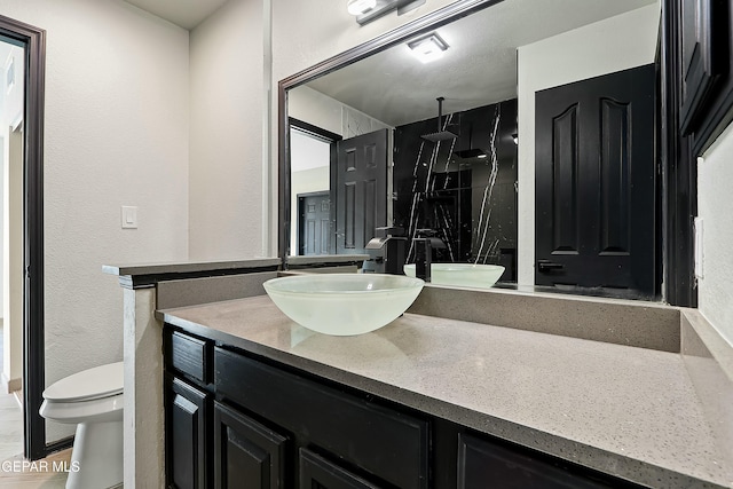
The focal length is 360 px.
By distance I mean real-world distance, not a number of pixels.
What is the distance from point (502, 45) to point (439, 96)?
24 centimetres

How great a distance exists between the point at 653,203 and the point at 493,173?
1.31 ft

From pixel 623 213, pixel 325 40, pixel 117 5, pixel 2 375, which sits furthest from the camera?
pixel 2 375

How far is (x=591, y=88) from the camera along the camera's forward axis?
36.7 inches

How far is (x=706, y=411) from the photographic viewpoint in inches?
18.9

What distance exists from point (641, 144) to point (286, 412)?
104 centimetres

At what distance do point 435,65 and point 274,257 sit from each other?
1.11m

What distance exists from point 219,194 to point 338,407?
175 centimetres

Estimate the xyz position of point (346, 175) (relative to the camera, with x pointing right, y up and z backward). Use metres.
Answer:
(-0.08, 0.29, -1.51)

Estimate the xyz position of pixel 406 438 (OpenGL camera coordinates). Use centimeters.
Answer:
(7, -32, -60)

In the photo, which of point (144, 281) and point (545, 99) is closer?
point (545, 99)

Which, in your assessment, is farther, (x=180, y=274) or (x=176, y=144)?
(x=176, y=144)

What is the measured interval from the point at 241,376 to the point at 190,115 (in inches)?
79.5

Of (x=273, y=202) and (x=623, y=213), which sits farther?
(x=273, y=202)

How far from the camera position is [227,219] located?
81.0 inches

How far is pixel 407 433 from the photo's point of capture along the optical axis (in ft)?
1.97

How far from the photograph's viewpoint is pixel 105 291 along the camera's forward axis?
78.7 inches

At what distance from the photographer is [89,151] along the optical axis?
6.40ft

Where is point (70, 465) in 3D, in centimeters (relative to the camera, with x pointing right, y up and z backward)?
(-139, -104, -170)

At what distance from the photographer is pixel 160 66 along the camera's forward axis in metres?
2.22

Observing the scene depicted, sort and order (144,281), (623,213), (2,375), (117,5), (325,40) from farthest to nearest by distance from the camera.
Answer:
(2,375), (117,5), (325,40), (144,281), (623,213)

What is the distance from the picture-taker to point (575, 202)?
0.95 meters

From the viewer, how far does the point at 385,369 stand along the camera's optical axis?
68cm
